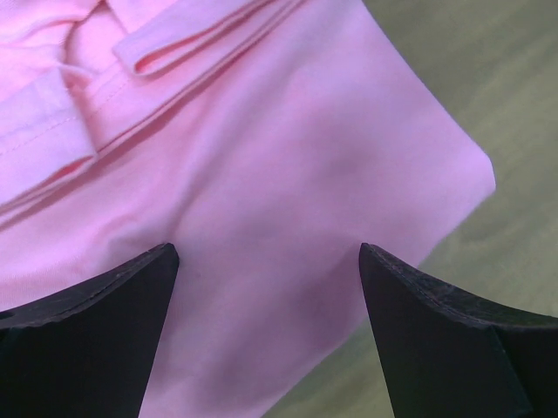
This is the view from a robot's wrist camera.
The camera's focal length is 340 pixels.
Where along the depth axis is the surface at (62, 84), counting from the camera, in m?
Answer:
0.135
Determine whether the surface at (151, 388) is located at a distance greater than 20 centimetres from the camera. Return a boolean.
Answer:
False
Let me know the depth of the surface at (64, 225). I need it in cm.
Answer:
14.0
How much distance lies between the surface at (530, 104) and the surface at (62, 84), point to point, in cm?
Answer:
23.4
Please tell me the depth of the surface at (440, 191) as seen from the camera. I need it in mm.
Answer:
168
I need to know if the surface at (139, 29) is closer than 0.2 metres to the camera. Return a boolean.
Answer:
True
